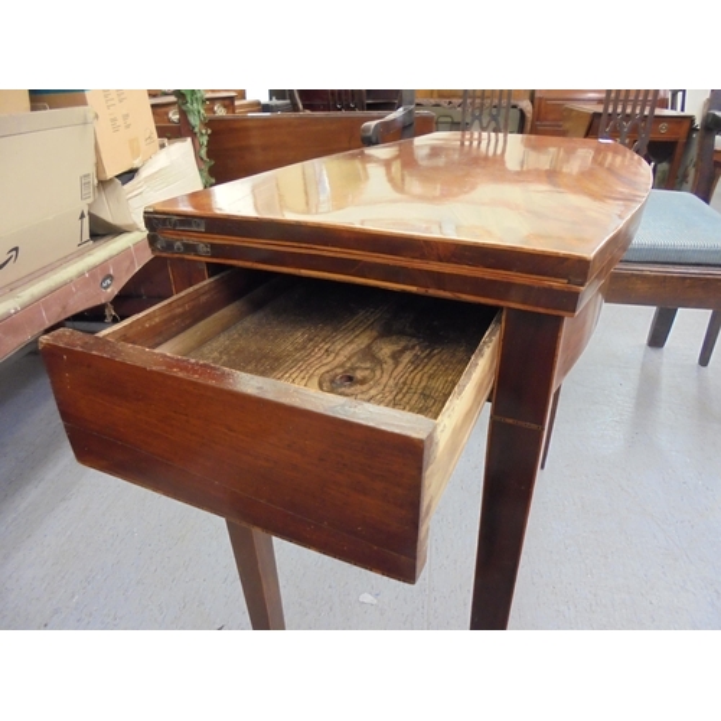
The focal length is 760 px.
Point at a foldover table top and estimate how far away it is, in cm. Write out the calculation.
Pixel: (427, 218)
Opposite edges: (146, 222), (639, 214)
Size in the image = √((639 - 146)² + (222 - 214)²) = 493 px
Physical size ≈ 59.8 cm
Distance from the camera = focal length · physical size / size in the image = 760 · 59.8 / 493 = 92.2 cm
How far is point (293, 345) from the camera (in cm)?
103.8
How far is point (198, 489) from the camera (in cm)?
81.8
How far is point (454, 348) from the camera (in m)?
1.038
